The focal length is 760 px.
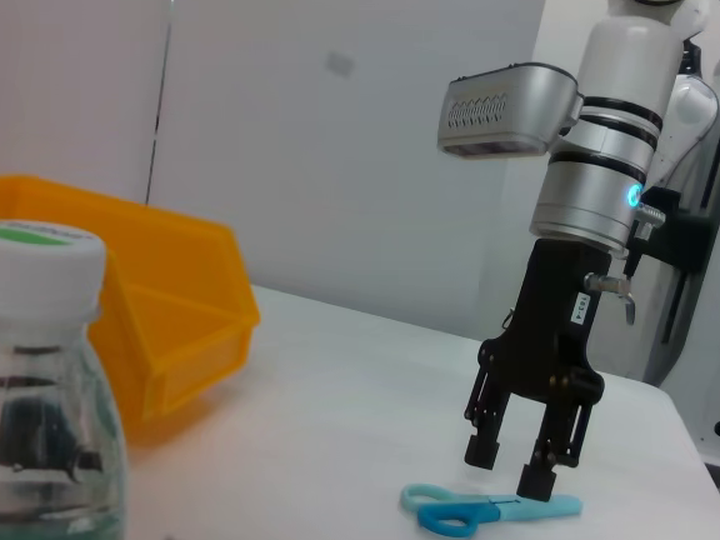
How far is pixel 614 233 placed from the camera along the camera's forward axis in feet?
1.392

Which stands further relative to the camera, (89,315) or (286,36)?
(286,36)

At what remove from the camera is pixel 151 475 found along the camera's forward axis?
0.433 metres

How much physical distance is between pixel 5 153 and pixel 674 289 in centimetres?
178.8

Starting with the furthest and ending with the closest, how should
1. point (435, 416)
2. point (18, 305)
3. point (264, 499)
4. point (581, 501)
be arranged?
point (435, 416) → point (581, 501) → point (264, 499) → point (18, 305)

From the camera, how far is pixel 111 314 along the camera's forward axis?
423 millimetres

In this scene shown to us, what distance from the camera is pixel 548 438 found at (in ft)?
1.370

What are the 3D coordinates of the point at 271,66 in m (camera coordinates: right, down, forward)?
(-0.098, -0.226, 0.844)

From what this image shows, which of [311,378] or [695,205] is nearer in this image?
[311,378]

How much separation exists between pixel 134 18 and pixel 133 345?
18.66 inches

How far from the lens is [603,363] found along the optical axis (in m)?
2.395

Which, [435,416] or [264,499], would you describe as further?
[435,416]

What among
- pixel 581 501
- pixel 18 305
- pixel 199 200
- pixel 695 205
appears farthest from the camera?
pixel 695 205

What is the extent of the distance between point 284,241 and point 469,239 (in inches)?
8.32

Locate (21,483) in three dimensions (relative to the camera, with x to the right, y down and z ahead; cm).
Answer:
(-7.8, 4.9, 17.7)

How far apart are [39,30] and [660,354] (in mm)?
1844

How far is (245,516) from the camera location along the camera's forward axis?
0.409m

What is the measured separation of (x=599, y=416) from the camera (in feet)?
2.193

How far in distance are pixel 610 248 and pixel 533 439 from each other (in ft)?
0.717

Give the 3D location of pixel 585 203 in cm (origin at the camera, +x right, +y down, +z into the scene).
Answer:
(12.5, -3.7, 42.6)

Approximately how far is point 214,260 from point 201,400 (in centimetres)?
10.0

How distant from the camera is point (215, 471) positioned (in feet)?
1.474

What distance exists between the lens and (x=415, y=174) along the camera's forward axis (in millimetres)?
845
